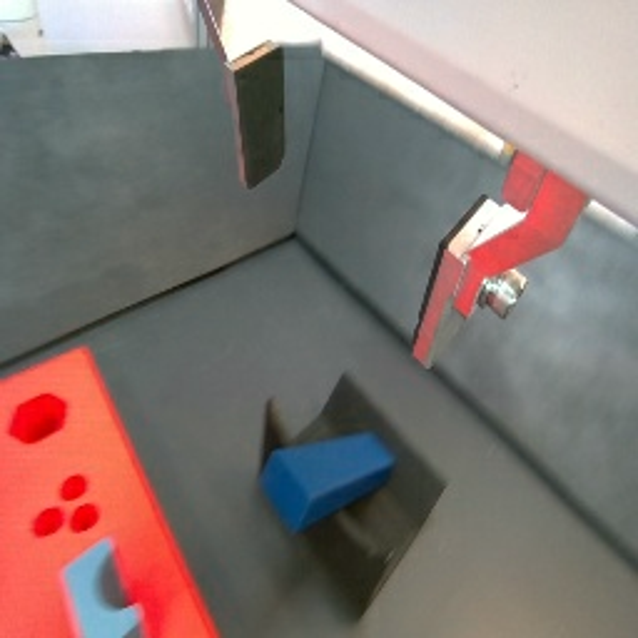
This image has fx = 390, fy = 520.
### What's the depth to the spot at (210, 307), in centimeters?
45.9

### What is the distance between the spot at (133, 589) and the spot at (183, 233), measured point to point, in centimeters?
31.3

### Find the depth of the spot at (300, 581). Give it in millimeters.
297

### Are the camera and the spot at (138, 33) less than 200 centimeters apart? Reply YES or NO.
YES

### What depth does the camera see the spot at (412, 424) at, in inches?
16.0

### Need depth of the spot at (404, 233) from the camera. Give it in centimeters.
50.2

